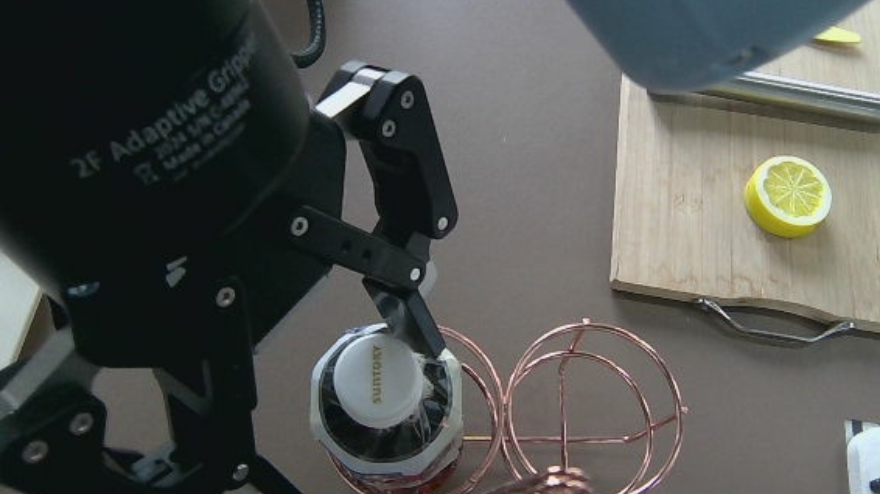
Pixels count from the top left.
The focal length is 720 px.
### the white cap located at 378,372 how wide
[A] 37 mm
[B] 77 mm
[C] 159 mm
[A]

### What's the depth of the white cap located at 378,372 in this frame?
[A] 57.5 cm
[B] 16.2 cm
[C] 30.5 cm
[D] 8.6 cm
[C]

